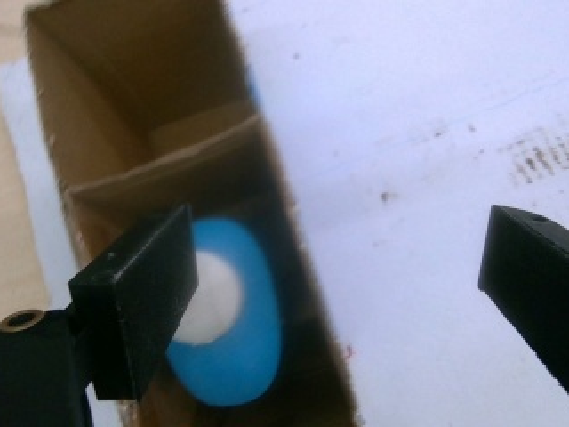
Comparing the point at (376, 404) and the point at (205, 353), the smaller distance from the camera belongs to the point at (205, 353).
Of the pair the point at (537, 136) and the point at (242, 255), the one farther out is the point at (537, 136).
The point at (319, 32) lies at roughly 365 mm from the camera.
